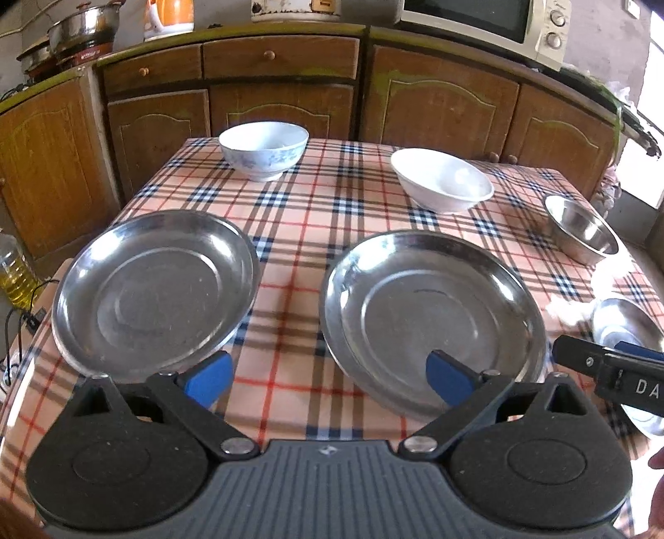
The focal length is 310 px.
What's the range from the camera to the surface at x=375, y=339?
10.2 in
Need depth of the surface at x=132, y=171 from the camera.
31.6 in
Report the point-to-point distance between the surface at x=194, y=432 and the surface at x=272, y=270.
10.0 in
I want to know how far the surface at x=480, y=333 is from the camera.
10.5 in
